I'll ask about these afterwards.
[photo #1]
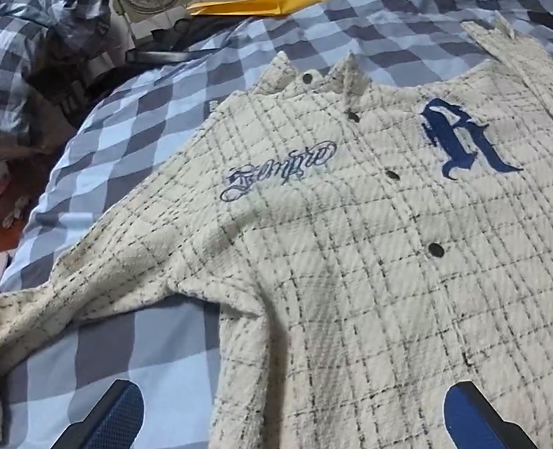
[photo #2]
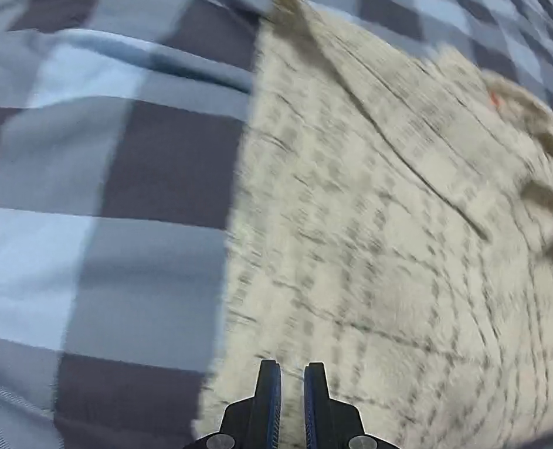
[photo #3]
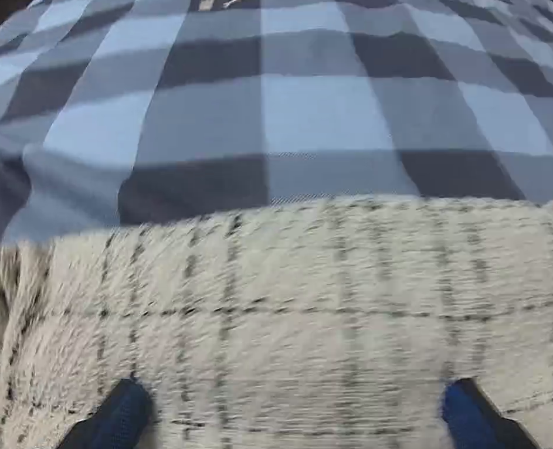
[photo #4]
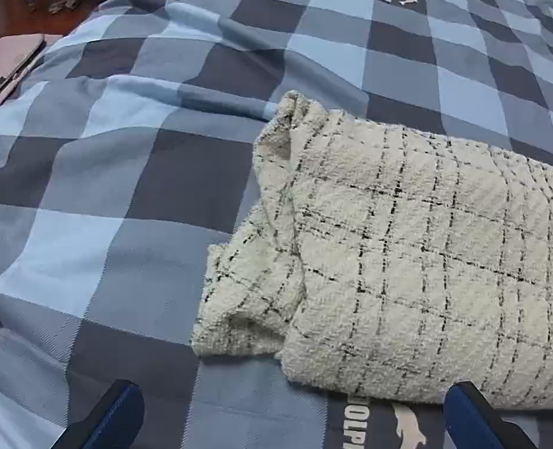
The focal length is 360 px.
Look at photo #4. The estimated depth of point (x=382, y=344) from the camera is 16.1 cm.
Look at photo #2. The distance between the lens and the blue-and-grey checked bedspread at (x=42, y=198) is 16.2 cm.
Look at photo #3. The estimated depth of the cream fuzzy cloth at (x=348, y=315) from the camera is 11.3 cm.
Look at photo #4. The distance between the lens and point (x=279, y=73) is 29.5 cm.
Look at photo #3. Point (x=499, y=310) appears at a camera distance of 11.3 cm.
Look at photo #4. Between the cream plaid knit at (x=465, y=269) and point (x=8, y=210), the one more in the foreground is the cream plaid knit at (x=465, y=269).
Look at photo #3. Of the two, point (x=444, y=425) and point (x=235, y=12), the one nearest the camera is point (x=444, y=425).
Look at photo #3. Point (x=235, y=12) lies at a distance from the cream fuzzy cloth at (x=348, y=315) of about 28.5 cm.
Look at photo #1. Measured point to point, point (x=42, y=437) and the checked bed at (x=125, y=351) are 12.8 cm apart.
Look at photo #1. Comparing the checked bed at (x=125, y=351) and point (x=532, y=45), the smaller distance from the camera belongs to the checked bed at (x=125, y=351).
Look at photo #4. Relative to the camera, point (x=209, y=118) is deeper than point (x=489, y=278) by 9.8 cm.
